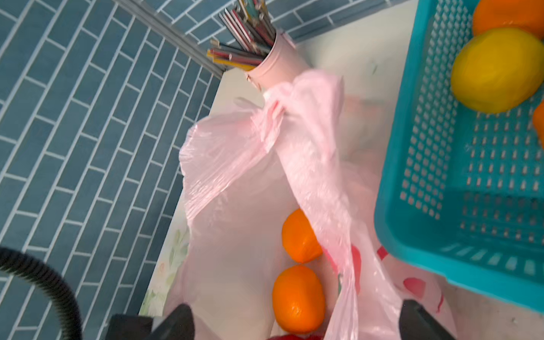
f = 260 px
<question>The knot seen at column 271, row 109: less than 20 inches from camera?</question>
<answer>Yes.</answer>
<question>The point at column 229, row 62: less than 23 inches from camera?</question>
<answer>Yes.</answer>
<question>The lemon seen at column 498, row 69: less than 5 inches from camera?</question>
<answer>No.</answer>
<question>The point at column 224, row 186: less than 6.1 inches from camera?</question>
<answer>No.</answer>
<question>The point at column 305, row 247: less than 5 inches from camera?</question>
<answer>No.</answer>
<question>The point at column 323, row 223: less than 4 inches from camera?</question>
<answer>No.</answer>
